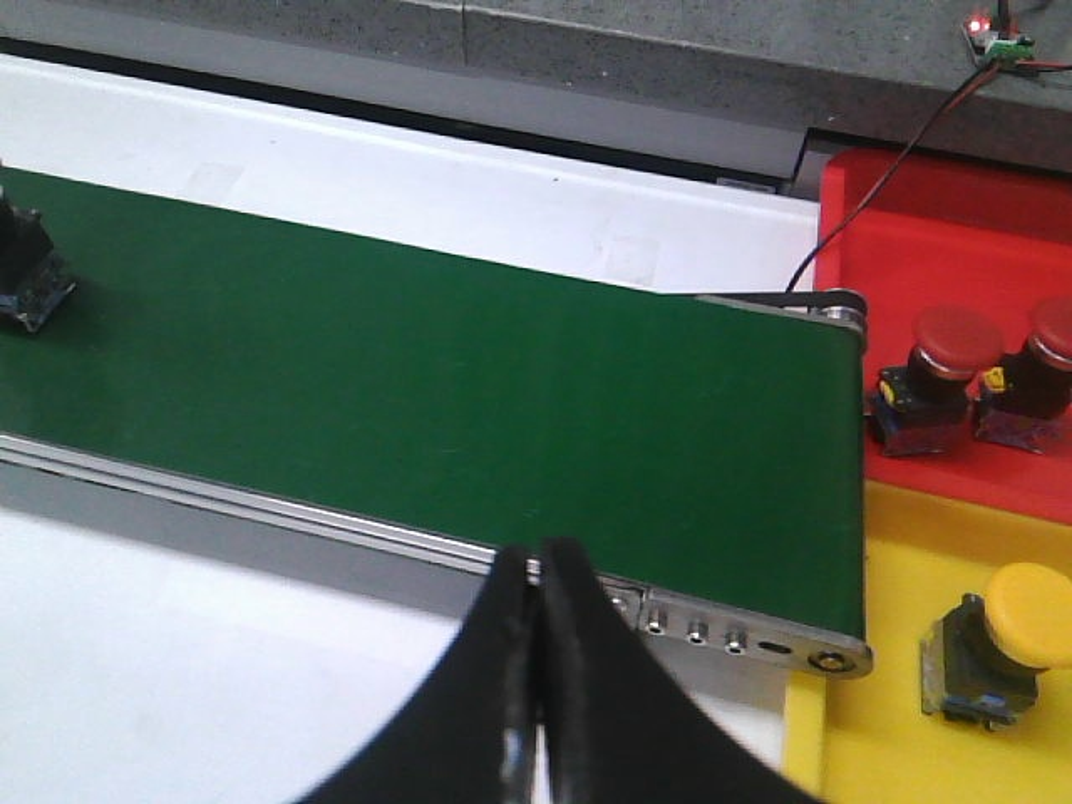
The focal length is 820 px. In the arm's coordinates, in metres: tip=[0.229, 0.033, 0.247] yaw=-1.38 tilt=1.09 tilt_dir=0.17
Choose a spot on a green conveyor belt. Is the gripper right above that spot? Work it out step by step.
Green conveyor belt: pixel (471, 401)
Spot straight below the gripper: below the image
Error right in the image ≈ -0.024 m
Error up in the image ≈ 0.171 m
Image right, in the arm's axes = (cos(yaw), sin(yaw)) = (cos(-1.38), sin(-1.38)) = (0.190, -0.982)
Image up, in the arm's axes = (-sin(yaw), cos(yaw)) = (0.982, 0.190)
Move = error right * image right + error up * image up = -0.024 * (0.190, -0.982) + 0.171 * (0.982, 0.190) = (0.163, 0.056) m
New position = tip + move = (0.229, 0.033) + (0.163, 0.056) = (0.392, 0.089) m
Length of the move = sqrt(0.163^2 + 0.056^2) = 0.172 m
Lined up (within 0.02 m)? 0.172 >= 0.02, so no
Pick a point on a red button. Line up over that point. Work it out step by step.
Red button: pixel (958, 339)
Spot straight below the gripper: below the image
Error right in the image ≈ 0.186 m
Error up in the image ≈ 0.198 m
Image right, in the arm's axes = (cos(yaw), sin(yaw)) = (cos(-1.38), sin(-1.38)) = (0.190, -0.982)
Image up, in the arm's axes = (-sin(yaw), cos(yaw)) = (0.982, 0.190)
Move = error right * image right + error up * image up = 0.186 * (0.190, -0.982) + 0.198 * (0.982, 0.190) = (0.230, -0.145) m
New position = tip + move = (0.229, 0.033) + (0.230, -0.145) = (0.459, -0.112) m
Length of the move = sqrt(0.230^2 + (-0.145)^2) = 0.272 m
Lined up to begin with (within 0.02 m)? 0.272 >= 0.02, so no
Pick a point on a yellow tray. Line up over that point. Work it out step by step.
Yellow tray: pixel (861, 744)
Spot straight below the gripper: below the image
Error right in the image ≈ 0.130 m
Error up in the image ≈ 0.057 m
Image right, in the arm's axes = (cos(yaw), sin(yaw)) = (cos(-1.38), sin(-1.38)) = (0.190, -0.982)
Image up, in the arm's axes = (-sin(yaw), cos(yaw)) = (0.982, 0.190)
Move = error right * image right + error up * image up = 0.130 * (0.190, -0.982) + 0.057 * (0.982, 0.190) = (0.081, -0.117) m
New position = tip + move = (0.229, 0.033) + (0.081, -0.117) = (0.310, -0.084) m
Length of the move = sqrt(0.081^2 + (-0.117)^2) = 0.142 m
Lined up to begin with (within 0.02 m)? 0.142 >= 0.02, so no
